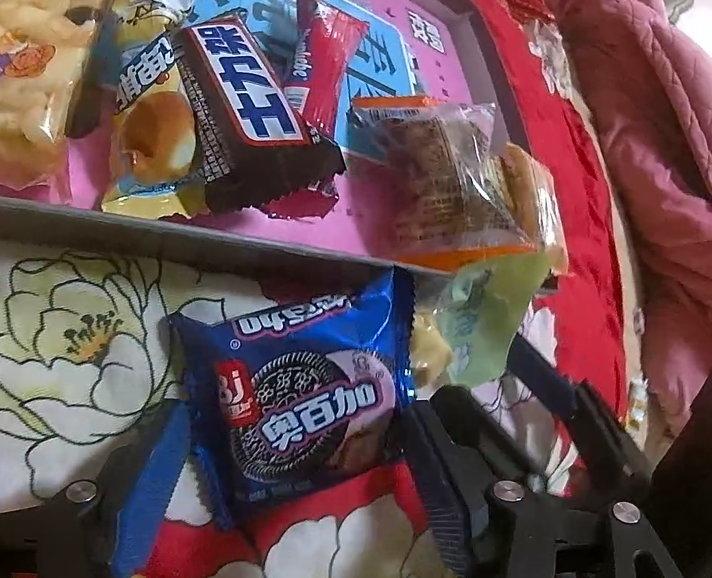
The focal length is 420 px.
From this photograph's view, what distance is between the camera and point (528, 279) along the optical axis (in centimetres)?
15.4

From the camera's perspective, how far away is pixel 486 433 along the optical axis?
0.458 ft

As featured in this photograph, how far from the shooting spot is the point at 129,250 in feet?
0.332

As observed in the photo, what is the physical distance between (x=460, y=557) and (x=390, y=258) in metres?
0.125

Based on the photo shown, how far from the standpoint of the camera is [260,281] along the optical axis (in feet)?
0.441

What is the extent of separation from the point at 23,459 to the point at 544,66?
1.933 feet

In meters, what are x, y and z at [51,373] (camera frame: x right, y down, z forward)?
(-0.081, 0.023, 0.091)

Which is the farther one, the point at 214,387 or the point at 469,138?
the point at 469,138

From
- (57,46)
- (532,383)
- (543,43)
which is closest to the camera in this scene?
(57,46)

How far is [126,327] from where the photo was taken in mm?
106

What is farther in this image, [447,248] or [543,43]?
[543,43]

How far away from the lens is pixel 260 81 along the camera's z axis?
0.114 metres

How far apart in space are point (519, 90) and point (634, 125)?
1.301 ft

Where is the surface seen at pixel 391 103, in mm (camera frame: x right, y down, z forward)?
(18, -85, 181)

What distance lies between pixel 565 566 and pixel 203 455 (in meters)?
0.100

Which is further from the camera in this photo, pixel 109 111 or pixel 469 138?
pixel 469 138

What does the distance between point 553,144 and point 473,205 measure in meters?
0.267

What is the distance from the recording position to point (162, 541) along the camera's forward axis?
99mm

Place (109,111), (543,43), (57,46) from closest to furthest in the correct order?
(57,46)
(109,111)
(543,43)

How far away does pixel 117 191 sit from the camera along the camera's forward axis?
10.1 centimetres

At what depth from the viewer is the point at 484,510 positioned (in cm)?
7.4

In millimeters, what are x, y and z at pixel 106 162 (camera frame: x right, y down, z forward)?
(-75, -40, 109)

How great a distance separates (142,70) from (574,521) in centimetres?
14.9
